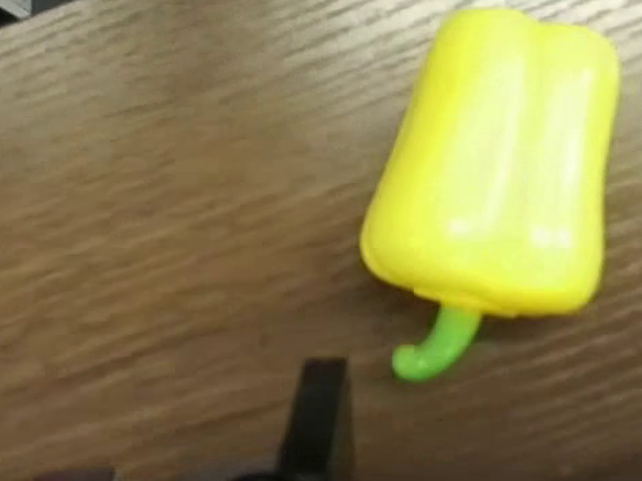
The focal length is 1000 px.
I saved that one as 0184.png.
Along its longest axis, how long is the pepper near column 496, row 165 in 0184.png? approx. 69 millimeters
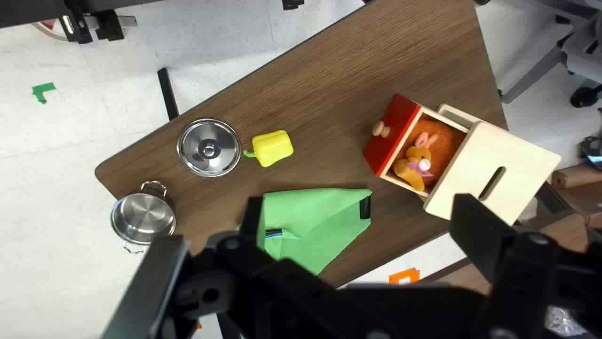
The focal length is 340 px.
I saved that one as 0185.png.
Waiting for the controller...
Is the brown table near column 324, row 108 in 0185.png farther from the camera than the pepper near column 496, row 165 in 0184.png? yes
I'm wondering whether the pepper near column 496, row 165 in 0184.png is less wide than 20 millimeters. no
